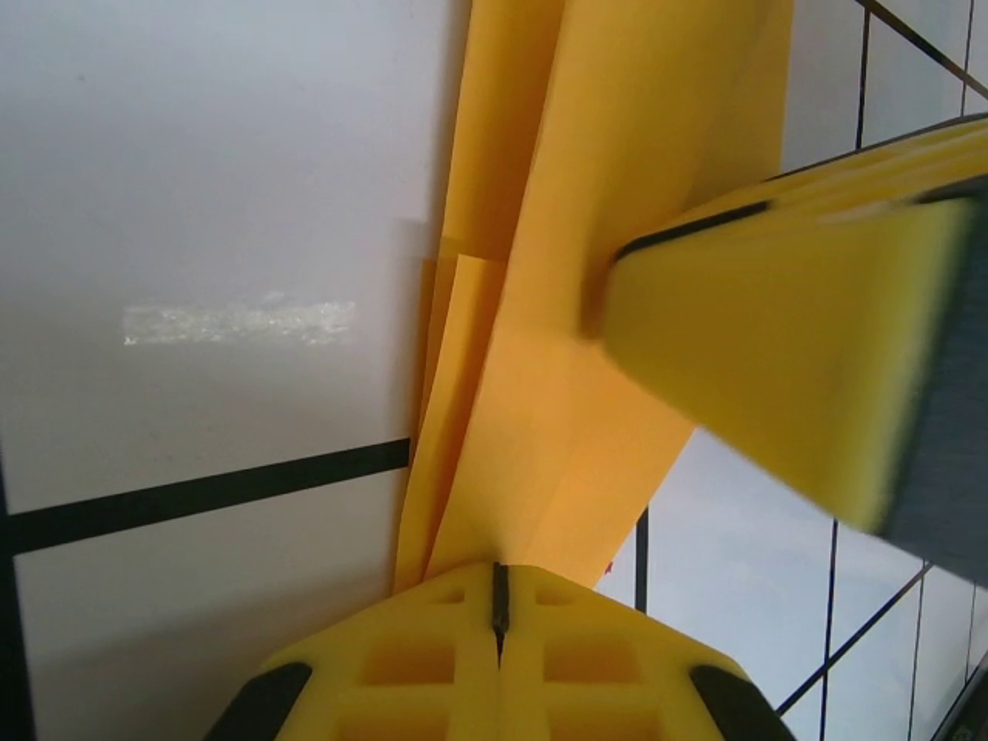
Prompt: How far forward of the tool tip is the folded paper at (564, 371), along the tool axis in metres?
Response: 0.017 meters or so.

Prompt: what in-plane offset gets the end effector aligned with the folded paper at (564, 371) in the wrist cam view
Use metres.
Response: Go 0.010 meters right and 0.030 meters up.

